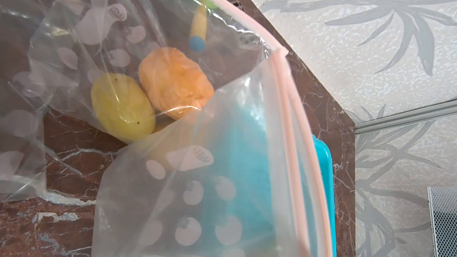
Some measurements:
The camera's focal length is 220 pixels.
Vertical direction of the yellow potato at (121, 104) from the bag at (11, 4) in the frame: down
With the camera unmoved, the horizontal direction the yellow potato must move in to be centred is right.
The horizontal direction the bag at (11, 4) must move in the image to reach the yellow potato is right.
